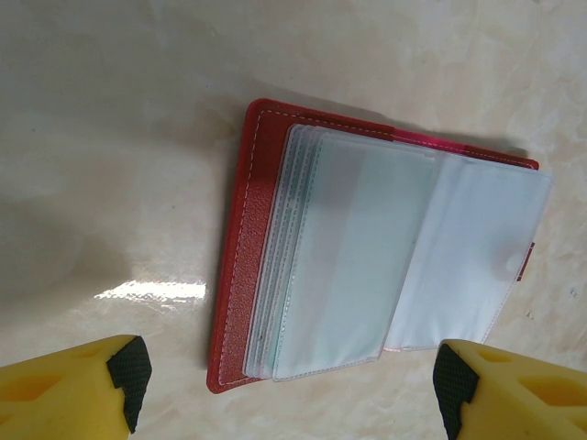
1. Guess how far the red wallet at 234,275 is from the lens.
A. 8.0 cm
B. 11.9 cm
B
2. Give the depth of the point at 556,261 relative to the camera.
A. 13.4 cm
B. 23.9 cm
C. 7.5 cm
B
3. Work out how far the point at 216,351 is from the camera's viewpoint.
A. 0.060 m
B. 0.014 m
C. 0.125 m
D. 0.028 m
C
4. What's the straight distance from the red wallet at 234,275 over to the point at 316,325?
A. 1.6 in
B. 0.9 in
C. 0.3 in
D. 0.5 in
A
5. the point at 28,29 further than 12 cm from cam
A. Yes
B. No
B
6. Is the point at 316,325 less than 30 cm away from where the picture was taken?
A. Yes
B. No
A
